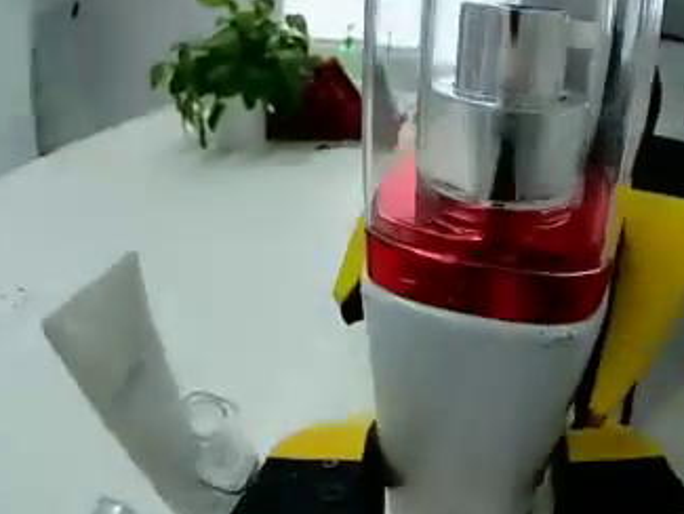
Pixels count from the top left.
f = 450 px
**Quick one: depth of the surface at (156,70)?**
86.5 cm.

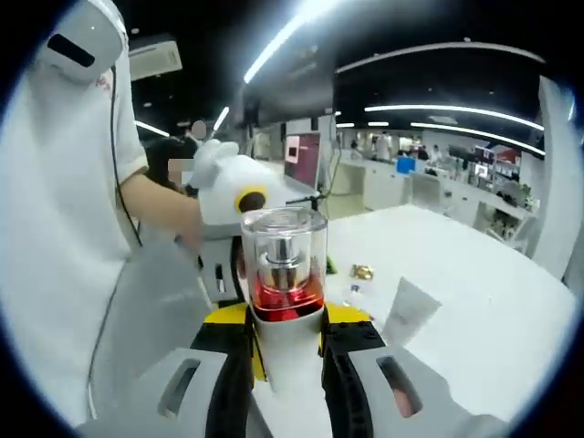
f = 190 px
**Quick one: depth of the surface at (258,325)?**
8.9 cm.

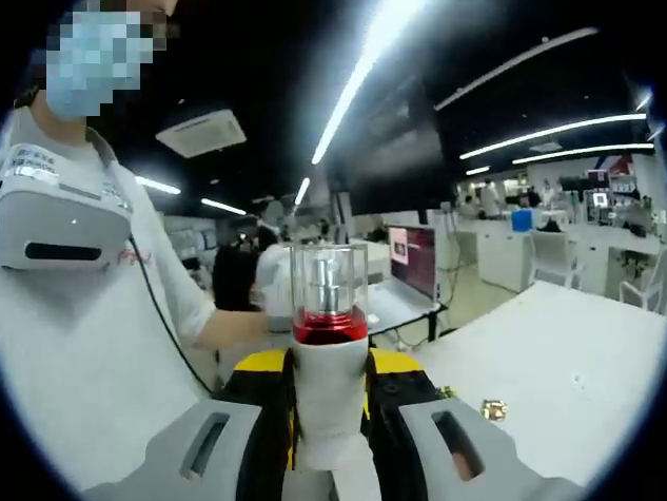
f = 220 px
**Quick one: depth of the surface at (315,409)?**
9.0 cm.

